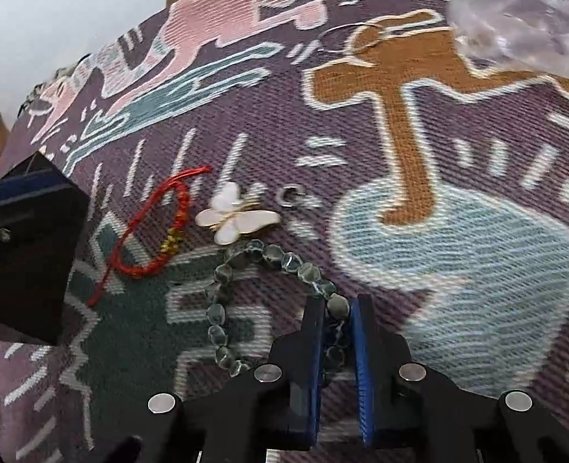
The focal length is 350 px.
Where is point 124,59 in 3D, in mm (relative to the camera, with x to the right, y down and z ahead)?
(-206, -207, 359)

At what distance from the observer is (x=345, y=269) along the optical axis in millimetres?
140

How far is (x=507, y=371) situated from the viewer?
95 mm

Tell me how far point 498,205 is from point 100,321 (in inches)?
8.33

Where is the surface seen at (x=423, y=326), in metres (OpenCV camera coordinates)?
(0.050, 0.035, 0.116)

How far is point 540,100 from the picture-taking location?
142mm

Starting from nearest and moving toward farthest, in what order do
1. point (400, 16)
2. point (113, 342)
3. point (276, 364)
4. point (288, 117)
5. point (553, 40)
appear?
point (276, 364), point (553, 40), point (113, 342), point (288, 117), point (400, 16)

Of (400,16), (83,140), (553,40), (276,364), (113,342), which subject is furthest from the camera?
(83,140)

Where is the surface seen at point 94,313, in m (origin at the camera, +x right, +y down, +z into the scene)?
(-0.114, 0.048, 0.179)

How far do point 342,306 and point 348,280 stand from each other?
0.012 metres

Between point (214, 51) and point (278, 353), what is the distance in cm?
28.8

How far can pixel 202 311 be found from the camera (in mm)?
154

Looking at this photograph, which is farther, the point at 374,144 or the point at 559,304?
the point at 374,144

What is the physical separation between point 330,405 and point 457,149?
12.7 centimetres

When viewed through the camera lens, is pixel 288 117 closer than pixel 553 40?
No

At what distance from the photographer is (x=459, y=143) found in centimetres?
14.8

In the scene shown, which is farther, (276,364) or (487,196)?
(487,196)

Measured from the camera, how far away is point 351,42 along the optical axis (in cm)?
22.0

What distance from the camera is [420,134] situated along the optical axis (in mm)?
159

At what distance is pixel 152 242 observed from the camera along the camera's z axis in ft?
0.616

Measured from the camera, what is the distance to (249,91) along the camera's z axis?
22.6 centimetres

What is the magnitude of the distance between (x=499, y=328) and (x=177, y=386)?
0.444ft

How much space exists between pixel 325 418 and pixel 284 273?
2.50 inches
